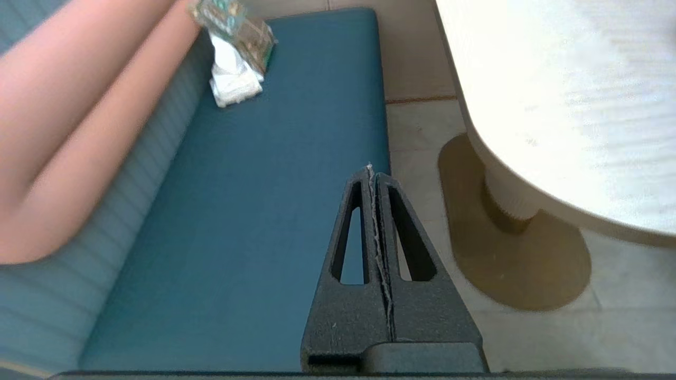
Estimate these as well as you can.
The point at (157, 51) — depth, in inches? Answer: 30.4in
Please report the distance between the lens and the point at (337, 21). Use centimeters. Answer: 119.6cm
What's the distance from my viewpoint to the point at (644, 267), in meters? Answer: 0.991m
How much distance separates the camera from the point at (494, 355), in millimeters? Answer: 914mm
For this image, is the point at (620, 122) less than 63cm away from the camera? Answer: Yes
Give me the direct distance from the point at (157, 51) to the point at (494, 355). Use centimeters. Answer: 112.9cm
